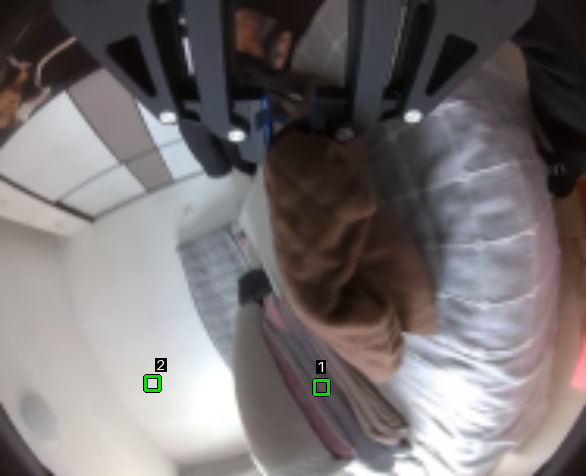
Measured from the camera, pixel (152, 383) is 1.7 metres away.
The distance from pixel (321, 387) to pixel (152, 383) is 2.2 metres.
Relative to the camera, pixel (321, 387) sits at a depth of 0.6 metres.
